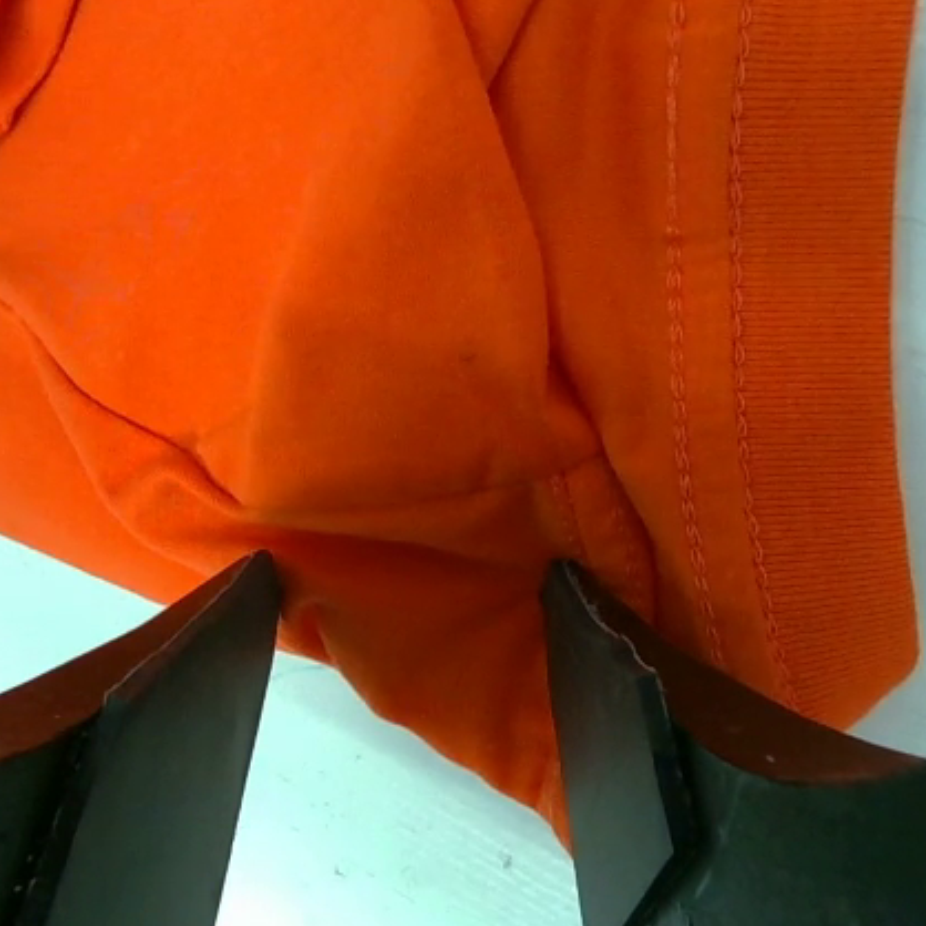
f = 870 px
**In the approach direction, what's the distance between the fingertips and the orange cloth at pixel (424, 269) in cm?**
approximately 1.9 cm

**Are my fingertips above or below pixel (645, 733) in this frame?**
above

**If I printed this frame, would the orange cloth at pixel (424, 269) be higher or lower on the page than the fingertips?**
higher

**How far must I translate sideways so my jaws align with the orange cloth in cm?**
right by 0.3 cm

